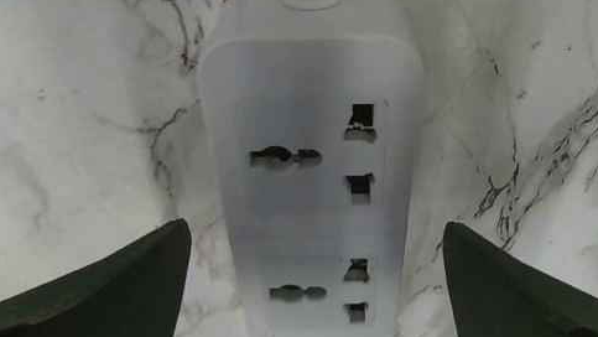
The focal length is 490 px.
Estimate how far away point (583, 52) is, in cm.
13.3
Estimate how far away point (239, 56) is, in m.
0.101
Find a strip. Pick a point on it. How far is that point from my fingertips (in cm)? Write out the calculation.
Where the fingertips would meet: at (316, 233), depth ≈ 14.9 cm
Strip: at (303, 104), depth ≈ 10.7 cm
Forward = object depth − fingertip depth = 10.7 − 14.9 = -4.2 cm
Right of the fingertips ≈ -0.1 cm
Down from the fingertips ≈ -3.4 cm
Total distance = √(forward² + right² + down²) = √((-4.2)² + (-0.1)² + (-3.4)²) = 5.4 cm
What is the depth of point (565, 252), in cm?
18.0
